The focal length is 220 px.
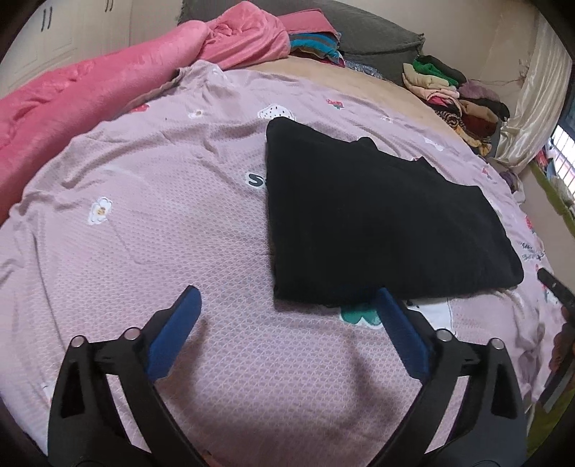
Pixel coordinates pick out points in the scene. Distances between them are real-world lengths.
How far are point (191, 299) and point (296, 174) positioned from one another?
154 mm

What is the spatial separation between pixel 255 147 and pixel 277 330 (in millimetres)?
212

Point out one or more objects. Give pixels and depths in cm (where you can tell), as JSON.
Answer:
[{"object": "pink quilt", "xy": [90, 97]}, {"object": "black garment", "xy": [377, 219], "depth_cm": 20.0}, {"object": "pink patterned bedsheet", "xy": [162, 216], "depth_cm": 17.9}]

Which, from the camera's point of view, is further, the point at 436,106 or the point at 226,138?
the point at 436,106

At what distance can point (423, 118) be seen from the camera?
0.794 metres

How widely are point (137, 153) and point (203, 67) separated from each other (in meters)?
0.380

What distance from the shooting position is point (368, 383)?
0.117 metres

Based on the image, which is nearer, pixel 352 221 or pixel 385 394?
pixel 385 394

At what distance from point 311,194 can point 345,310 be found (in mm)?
108

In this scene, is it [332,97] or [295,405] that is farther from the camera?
[332,97]

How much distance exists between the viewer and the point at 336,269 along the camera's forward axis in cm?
16.2

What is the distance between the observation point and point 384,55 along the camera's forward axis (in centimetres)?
133.7

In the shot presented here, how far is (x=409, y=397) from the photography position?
0.108 m

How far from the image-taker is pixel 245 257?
0.569ft

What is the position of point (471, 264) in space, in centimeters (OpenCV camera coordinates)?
(22.7, 4.4, 20.0)

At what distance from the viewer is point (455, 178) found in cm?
38.0

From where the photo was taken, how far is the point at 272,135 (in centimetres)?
23.7

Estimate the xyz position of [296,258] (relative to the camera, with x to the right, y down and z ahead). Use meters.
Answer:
(0.007, 0.022, 0.160)
